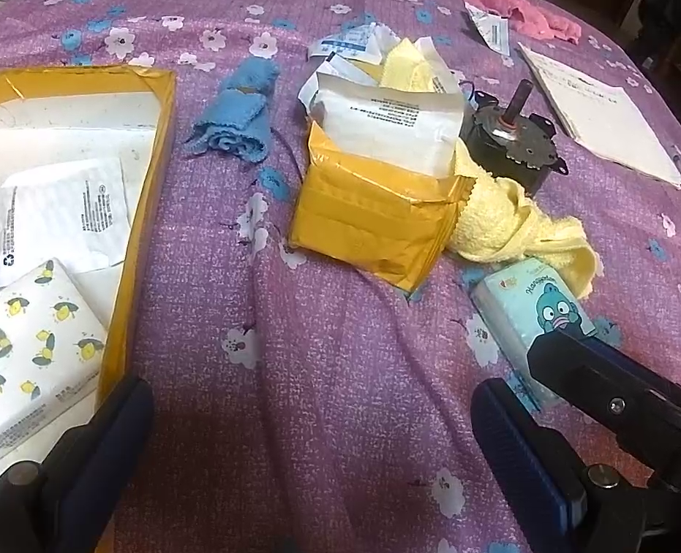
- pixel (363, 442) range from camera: 7.0 inches
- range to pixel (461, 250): 9.0 inches
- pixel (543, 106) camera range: 15.4 inches
